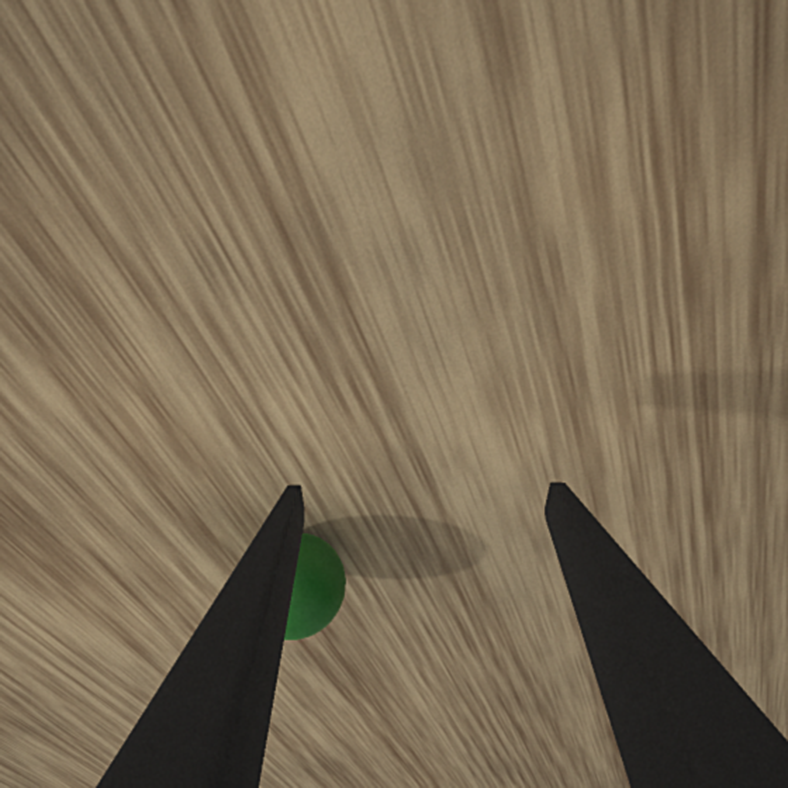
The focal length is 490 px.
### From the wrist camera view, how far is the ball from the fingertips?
Roughly 7.1 centimeters

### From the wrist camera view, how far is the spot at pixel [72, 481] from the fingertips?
Roughly 13.2 centimeters

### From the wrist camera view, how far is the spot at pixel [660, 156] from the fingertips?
Roughly 9.7 centimeters

